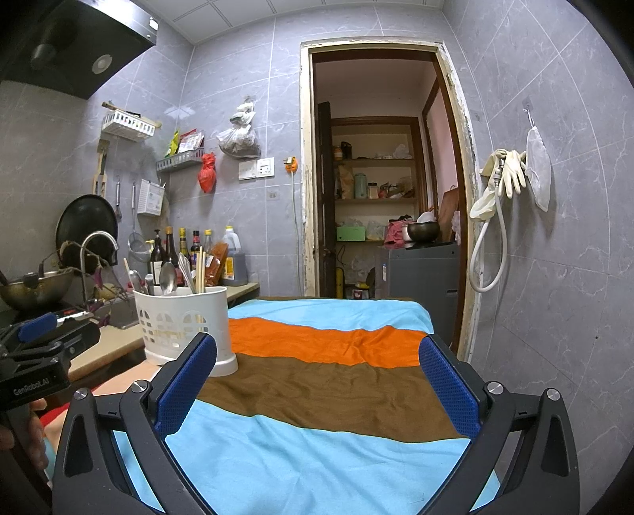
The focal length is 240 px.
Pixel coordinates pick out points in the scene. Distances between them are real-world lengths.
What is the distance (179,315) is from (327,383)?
23.2 cm

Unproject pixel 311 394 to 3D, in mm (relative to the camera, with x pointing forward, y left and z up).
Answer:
(277, 4, -164)

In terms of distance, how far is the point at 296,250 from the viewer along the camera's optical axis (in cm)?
102.3

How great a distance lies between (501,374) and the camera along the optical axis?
0.714 metres

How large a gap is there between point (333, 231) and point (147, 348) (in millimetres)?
1655

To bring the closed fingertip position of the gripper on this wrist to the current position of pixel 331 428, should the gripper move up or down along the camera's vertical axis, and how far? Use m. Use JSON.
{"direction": "down", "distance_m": 0.133}

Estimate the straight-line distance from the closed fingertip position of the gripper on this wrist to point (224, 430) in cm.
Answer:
18.3

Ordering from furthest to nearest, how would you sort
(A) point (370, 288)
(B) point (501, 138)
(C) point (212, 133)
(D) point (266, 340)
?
(A) point (370, 288) → (C) point (212, 133) → (B) point (501, 138) → (D) point (266, 340)

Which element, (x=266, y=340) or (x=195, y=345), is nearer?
(x=195, y=345)

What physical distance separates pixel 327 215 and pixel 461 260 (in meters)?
1.064

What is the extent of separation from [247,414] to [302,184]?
0.910 meters

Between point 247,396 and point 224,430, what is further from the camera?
point 247,396

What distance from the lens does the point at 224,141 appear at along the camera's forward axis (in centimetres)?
91.9

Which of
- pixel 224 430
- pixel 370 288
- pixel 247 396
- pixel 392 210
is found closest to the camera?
pixel 224 430

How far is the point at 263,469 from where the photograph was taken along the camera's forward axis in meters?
0.152

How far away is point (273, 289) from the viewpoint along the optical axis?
1057mm

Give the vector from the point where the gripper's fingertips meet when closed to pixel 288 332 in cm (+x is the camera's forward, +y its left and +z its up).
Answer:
(36.3, 5.6, -10.5)

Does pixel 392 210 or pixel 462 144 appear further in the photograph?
pixel 392 210

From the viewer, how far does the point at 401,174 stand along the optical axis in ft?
7.044

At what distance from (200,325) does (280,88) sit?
1128mm

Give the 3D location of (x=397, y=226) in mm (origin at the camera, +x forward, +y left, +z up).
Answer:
(1909, -677, 318)

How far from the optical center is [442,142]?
149.8 centimetres

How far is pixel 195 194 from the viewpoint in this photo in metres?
1.082

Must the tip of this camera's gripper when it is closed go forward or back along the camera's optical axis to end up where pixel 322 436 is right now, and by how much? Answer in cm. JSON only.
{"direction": "forward", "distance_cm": 6.9}

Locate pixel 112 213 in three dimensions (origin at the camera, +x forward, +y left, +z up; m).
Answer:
(0.718, 0.820, 0.207)

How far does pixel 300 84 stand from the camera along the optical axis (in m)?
0.927

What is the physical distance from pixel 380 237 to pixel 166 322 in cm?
204.6
